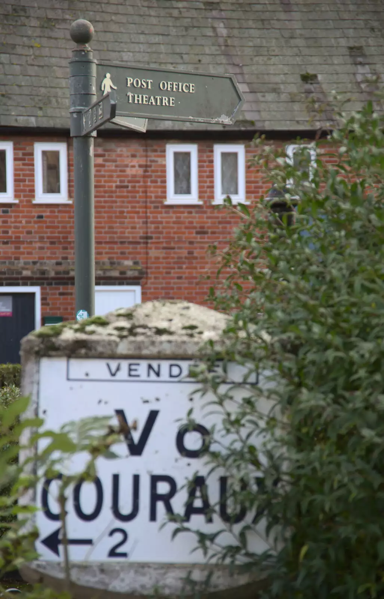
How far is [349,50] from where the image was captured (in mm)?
28859

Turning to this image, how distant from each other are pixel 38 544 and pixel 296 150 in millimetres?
1401

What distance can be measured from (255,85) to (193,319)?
2283 cm

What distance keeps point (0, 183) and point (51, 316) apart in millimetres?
2655

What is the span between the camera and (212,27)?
1119 inches

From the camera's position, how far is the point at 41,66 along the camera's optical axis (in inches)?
1041

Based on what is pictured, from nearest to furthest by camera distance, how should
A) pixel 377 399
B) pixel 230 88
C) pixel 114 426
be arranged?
pixel 377 399, pixel 114 426, pixel 230 88

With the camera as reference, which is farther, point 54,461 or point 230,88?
point 230,88

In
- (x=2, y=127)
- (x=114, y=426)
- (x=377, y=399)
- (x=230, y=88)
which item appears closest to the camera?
(x=377, y=399)

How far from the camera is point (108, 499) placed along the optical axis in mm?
4375

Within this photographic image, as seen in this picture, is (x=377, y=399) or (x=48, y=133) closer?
(x=377, y=399)

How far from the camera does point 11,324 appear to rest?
25969 millimetres

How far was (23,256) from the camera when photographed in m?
26.0

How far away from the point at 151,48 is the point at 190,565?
78.3 ft

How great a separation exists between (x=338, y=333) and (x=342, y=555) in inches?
21.5

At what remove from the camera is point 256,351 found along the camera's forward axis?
4074 millimetres

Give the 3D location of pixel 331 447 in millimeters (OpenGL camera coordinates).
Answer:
(322, -340, -3412)

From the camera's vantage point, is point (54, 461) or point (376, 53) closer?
point (54, 461)

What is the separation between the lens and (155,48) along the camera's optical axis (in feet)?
90.5

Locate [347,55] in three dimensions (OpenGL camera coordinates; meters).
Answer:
(3.01, 4.70, -28.67)

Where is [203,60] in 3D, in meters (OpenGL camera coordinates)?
(0.22, 4.43, -27.50)

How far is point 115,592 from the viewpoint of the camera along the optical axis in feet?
14.1

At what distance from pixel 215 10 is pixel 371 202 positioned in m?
25.5
